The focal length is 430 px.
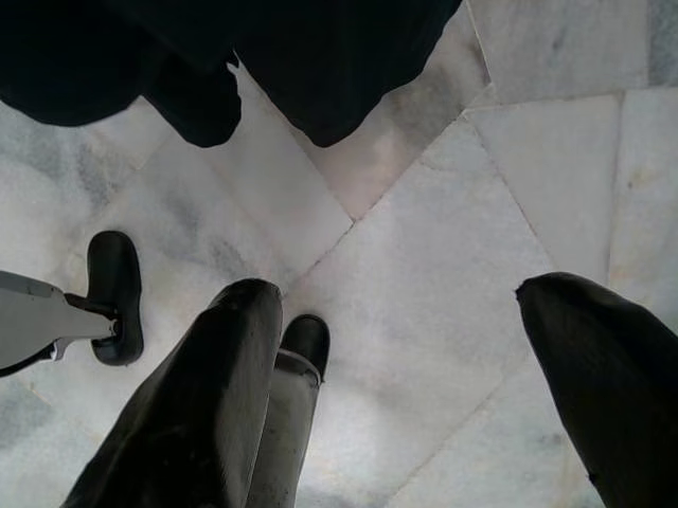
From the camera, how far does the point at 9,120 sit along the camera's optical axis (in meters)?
0.564

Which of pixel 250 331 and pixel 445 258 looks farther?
pixel 445 258

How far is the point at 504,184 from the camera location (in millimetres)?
578

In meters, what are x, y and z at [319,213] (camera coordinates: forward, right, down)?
(0.578, -0.029, -0.046)

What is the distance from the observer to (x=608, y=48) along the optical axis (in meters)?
0.565

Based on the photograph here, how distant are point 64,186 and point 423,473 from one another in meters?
0.642

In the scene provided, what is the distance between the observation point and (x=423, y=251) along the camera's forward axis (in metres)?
0.583

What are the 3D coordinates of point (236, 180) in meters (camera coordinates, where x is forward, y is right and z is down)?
(0.573, -0.140, -0.089)

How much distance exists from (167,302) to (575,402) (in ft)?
1.931

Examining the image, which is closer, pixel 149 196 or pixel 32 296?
pixel 32 296

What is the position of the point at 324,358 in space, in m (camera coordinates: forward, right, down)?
(0.570, -0.021, 0.149)

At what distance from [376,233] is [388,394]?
0.227 m

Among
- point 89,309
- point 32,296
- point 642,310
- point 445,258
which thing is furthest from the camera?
point 445,258

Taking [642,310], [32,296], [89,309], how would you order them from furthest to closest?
[89,309] → [32,296] → [642,310]

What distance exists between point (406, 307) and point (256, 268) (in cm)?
21.2

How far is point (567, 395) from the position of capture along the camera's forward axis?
8.2 centimetres

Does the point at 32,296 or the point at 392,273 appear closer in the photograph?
the point at 32,296

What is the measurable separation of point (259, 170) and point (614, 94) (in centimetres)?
48.8

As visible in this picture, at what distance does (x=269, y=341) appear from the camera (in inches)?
3.57

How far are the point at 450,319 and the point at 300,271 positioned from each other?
21.8cm

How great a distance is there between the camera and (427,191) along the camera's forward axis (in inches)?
22.73

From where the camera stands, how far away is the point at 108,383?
1.973ft

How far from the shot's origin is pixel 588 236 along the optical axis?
0.585 m
